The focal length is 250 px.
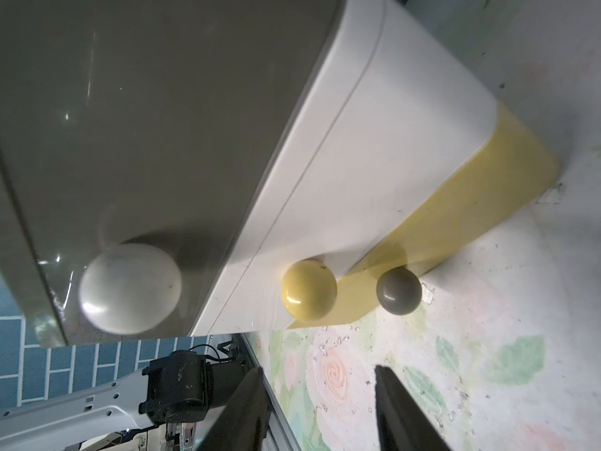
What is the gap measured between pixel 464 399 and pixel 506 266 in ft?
0.270

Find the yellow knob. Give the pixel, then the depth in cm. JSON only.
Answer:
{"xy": [308, 289], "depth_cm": 11.8}

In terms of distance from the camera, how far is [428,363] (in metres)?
0.174

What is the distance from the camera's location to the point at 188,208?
0.284ft

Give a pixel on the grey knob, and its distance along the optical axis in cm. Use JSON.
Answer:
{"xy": [398, 291], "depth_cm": 15.3}

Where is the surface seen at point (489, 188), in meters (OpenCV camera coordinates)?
(0.088, -0.016, 0.114)

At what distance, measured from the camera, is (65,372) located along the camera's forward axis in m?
0.586

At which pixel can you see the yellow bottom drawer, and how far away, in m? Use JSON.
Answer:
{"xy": [495, 176], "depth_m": 0.108}

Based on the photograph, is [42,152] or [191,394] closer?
[42,152]

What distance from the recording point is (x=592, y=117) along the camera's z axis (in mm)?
119

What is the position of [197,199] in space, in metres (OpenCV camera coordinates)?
(-0.033, -0.008, 0.085)

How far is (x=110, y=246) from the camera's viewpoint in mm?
91

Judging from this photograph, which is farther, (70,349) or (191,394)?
(70,349)

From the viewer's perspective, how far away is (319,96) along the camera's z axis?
67 millimetres

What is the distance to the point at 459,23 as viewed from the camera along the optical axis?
187 millimetres

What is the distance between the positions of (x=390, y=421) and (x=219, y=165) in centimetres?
8.7

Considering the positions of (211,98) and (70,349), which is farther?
(70,349)

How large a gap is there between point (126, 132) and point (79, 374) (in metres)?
0.788

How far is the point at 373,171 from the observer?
3.56 inches

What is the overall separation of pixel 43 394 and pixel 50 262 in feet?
2.496
